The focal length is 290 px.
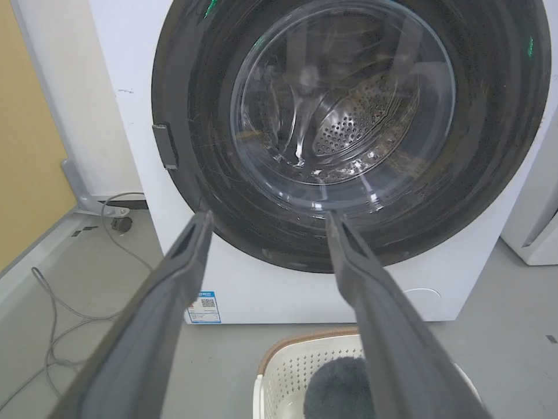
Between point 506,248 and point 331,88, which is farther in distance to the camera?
point 506,248

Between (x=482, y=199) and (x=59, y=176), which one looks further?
(x=59, y=176)

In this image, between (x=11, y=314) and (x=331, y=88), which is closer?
(x=331, y=88)

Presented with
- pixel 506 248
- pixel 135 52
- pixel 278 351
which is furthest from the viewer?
pixel 506 248

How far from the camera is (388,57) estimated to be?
37.4 cm

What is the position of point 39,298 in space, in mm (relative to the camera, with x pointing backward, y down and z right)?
(-773, 252, -678)

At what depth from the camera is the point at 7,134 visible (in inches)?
29.14

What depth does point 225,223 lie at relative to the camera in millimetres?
442

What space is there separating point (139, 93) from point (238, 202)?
0.663 ft

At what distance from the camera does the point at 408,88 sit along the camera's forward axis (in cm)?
39.3

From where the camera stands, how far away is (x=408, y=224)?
440 millimetres

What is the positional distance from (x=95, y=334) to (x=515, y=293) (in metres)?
1.055

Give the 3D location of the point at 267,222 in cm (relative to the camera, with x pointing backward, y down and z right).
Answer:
(-45.6, 2.1, -2.0)

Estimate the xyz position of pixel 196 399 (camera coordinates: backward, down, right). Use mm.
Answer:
(-545, 369, -161)

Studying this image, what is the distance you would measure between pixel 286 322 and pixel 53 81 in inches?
39.49

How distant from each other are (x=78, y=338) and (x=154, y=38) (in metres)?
0.698

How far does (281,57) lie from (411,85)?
18.6cm

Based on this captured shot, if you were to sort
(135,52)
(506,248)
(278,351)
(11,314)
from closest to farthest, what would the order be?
1. (135,52)
2. (278,351)
3. (11,314)
4. (506,248)

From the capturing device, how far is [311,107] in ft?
1.392

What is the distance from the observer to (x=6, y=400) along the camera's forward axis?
54.4 cm

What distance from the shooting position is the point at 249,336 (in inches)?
25.51

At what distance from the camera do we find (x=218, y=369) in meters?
0.592

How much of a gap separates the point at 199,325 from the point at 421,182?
0.571m
